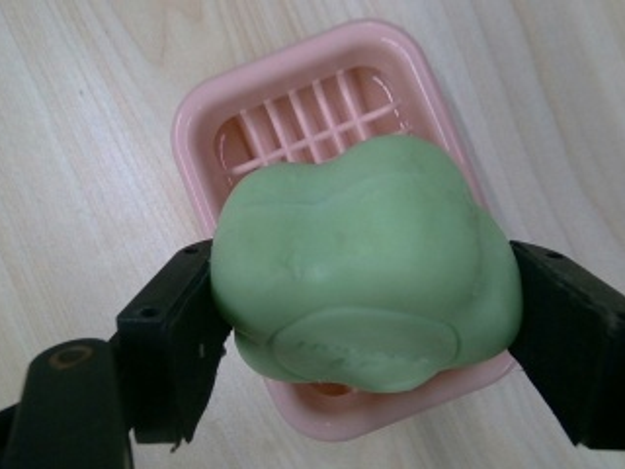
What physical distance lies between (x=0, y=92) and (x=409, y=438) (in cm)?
21.0

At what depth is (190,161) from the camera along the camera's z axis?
0.437ft

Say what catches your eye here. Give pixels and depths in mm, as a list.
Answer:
- pink soap dish [301,108]: 142 mm
- green soap [364,280]: 67 mm

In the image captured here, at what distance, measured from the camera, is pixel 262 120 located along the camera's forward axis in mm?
144

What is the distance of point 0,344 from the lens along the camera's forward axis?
0.562 ft

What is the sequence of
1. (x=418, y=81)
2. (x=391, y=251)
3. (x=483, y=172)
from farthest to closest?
(x=483, y=172), (x=418, y=81), (x=391, y=251)

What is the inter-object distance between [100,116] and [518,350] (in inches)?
6.50

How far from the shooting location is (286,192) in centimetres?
7.7

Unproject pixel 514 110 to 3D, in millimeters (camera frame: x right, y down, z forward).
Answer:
(77, -47, 159)

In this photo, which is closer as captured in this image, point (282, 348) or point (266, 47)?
point (282, 348)

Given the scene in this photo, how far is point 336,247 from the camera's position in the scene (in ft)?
0.224

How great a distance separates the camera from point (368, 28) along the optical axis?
0.426 feet

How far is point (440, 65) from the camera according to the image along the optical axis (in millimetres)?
160

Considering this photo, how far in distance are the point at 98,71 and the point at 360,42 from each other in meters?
0.105

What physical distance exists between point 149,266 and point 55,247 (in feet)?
0.126

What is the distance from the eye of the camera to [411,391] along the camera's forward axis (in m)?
0.132

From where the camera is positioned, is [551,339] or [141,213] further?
[141,213]

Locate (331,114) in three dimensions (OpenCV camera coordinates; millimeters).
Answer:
(6, -41, 144)
